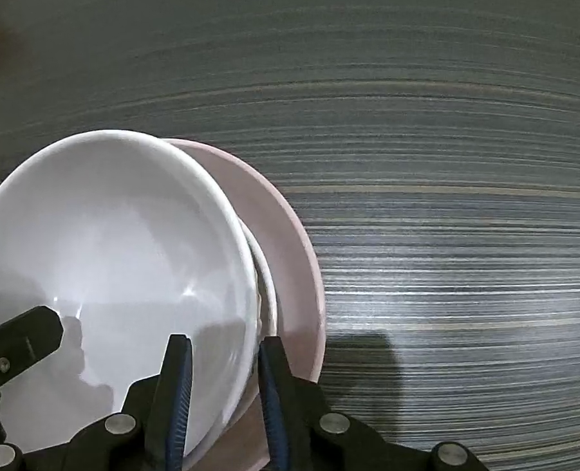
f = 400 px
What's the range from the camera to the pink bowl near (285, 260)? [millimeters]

162 mm.

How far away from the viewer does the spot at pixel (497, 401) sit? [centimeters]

18.1 cm.

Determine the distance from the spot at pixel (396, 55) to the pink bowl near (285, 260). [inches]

6.9 in.

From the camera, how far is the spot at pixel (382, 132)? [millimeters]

231 mm.

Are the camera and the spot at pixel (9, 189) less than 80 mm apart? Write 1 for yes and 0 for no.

0

